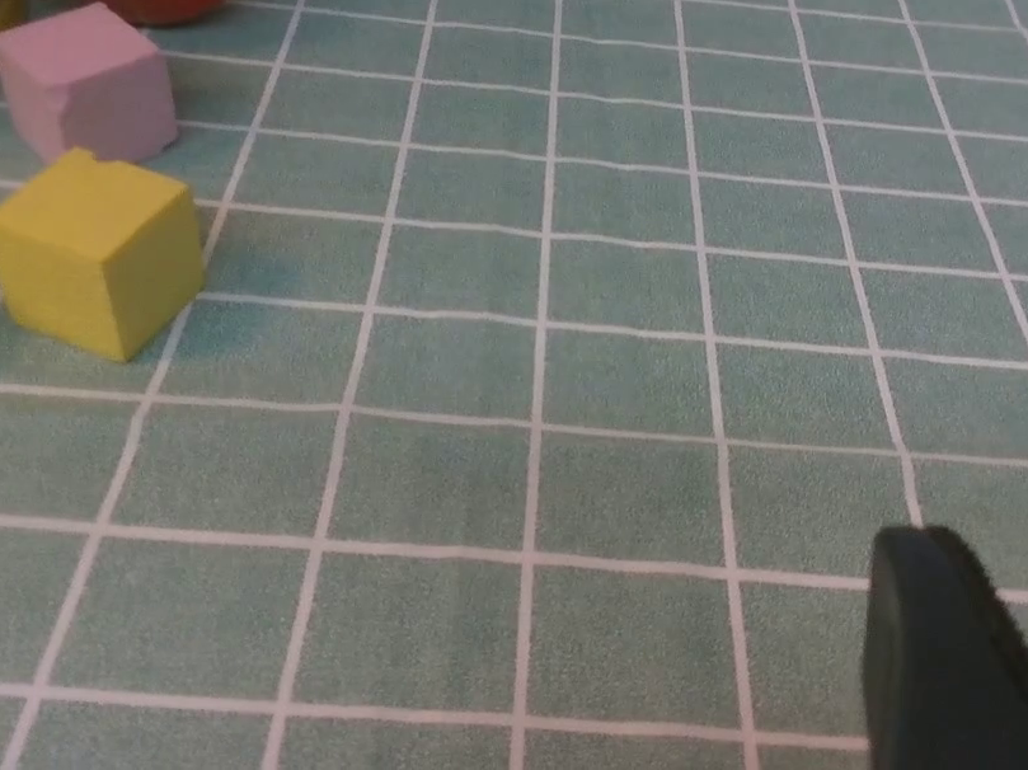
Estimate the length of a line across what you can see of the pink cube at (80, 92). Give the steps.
Physical size ≈ 4.8 cm
Edge pixels: (11, 112), (165, 68)
Size in pixels = sqrt((165 - 11)^2 + (112 - 68)^2) = 160 px
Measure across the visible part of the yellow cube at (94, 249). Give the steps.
Physical size ≈ 4.8 cm
Edge pixels: (63, 341), (125, 163)
Size in pixels = sqrt((125 - 63)^2 + (341 - 163)^2) = 188 px
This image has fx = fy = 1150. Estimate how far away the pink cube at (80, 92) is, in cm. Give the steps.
Distance from the camera = focal length * physical size / size in pixels = 1150 * 4.8 / 160 = 34.5 cm
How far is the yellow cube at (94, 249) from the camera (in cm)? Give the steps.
Distance from the camera = focal length * physical size / size in pixels = 1150 * 4.8 / 188 = 29.4 cm
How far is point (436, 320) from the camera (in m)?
0.320
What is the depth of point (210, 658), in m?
0.240
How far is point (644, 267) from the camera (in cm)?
34.5
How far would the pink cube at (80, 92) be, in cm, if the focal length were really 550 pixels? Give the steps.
Distance from the camera = focal length * physical size / size in pixels = 550 * 4.8 / 160 = 16.5 cm
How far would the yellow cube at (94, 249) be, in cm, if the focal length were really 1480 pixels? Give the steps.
Distance from the camera = focal length * physical size / size in pixels = 1480 * 4.8 / 188 = 37.8 cm
